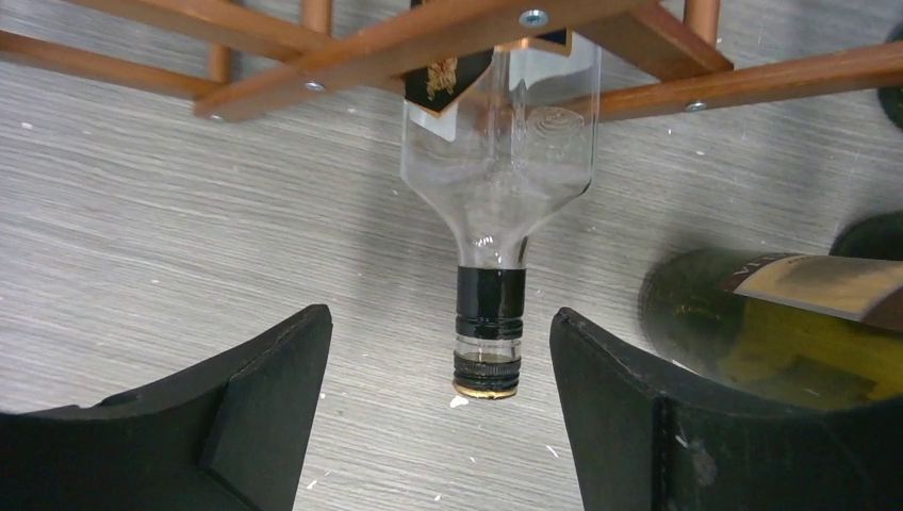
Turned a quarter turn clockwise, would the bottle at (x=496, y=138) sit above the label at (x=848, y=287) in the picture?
Yes
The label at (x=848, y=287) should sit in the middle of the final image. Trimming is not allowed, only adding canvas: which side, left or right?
Right
